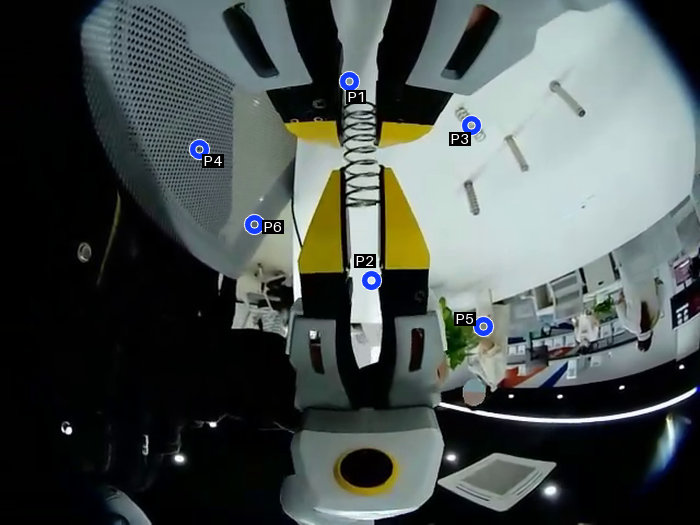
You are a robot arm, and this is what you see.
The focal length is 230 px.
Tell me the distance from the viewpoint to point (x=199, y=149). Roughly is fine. 17 centimeters
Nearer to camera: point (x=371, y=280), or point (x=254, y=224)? Point (x=254, y=224)
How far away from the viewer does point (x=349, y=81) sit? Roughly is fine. 19 centimeters
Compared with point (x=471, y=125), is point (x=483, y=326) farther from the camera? Yes
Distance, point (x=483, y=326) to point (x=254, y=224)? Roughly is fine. 158 centimeters
